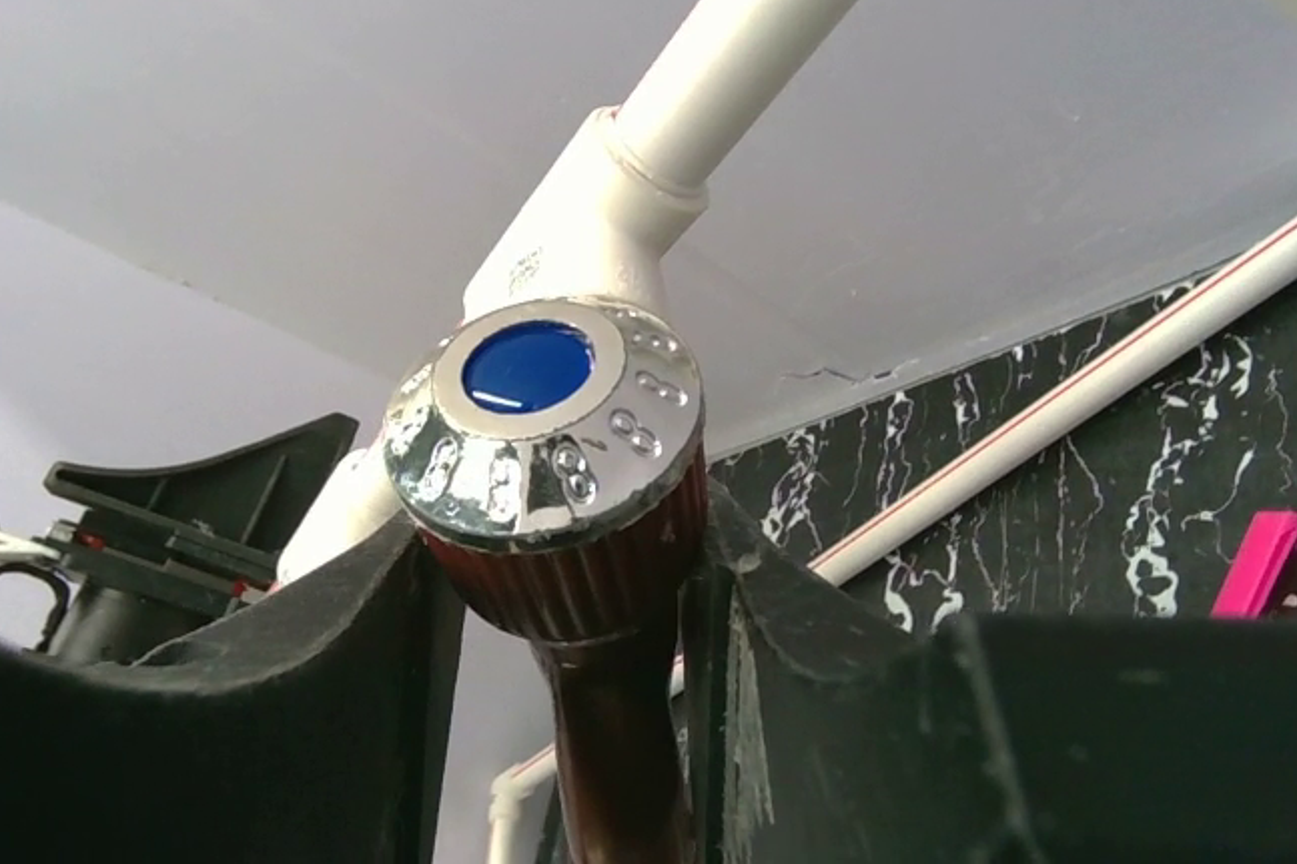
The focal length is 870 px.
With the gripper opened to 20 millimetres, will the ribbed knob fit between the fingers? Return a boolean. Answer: false
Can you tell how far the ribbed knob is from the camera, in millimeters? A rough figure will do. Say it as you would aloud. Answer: one hundred eleven millimetres
